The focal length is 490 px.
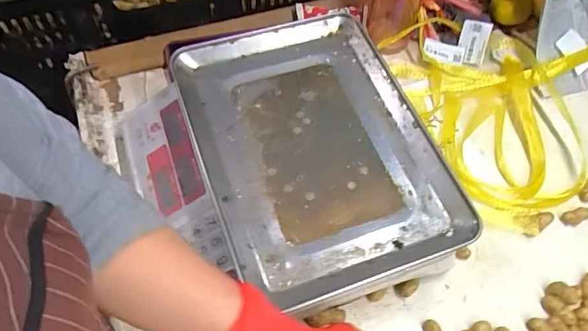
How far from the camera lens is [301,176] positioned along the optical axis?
50.6 cm

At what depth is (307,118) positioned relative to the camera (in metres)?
0.543

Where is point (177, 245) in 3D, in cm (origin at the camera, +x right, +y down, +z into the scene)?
(-8.8, 6.1, 37.1)

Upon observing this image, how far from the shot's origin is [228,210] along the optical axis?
0.481 metres

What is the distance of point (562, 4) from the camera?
676mm

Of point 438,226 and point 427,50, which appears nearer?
point 438,226

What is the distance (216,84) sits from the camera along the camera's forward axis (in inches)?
22.17

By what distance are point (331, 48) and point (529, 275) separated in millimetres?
353

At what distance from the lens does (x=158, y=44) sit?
706 millimetres

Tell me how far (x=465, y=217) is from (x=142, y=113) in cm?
40.0

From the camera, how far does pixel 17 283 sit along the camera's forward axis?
0.208m

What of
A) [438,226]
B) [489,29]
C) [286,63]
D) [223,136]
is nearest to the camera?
[438,226]

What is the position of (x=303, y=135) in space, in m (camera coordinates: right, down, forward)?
(0.011, -0.032, 0.532)

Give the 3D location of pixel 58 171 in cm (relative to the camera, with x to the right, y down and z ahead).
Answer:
(-15.1, 0.4, 31.3)

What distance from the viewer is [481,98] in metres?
0.679

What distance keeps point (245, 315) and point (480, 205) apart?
351 millimetres

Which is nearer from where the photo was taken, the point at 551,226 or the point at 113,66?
the point at 551,226

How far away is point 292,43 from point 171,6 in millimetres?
246

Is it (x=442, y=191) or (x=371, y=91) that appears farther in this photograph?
(x=371, y=91)

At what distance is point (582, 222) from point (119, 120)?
606 millimetres

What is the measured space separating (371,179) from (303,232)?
0.094 meters

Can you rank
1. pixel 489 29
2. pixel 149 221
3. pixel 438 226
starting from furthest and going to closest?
pixel 489 29
pixel 438 226
pixel 149 221

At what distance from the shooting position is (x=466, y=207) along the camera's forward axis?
1.561 ft
